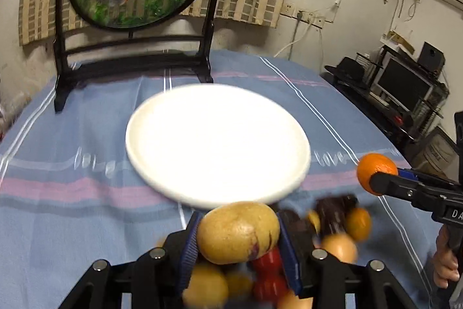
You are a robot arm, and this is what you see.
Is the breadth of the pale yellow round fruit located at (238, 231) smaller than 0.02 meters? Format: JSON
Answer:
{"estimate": false}
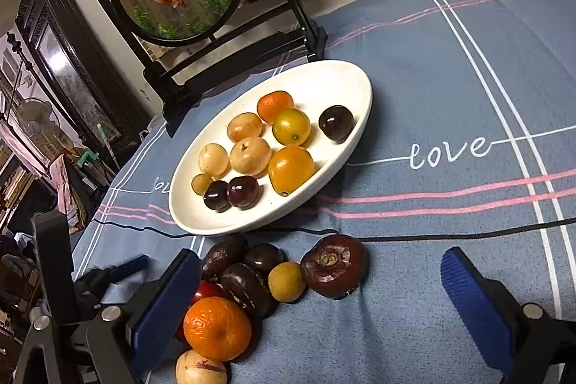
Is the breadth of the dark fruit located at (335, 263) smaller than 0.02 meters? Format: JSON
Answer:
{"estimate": false}
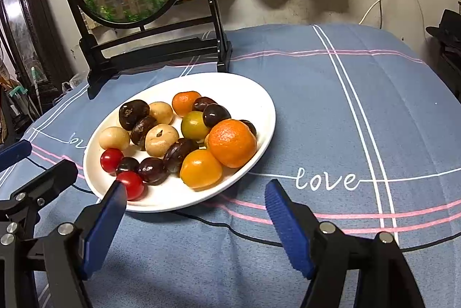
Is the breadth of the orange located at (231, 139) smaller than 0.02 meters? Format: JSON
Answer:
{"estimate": false}
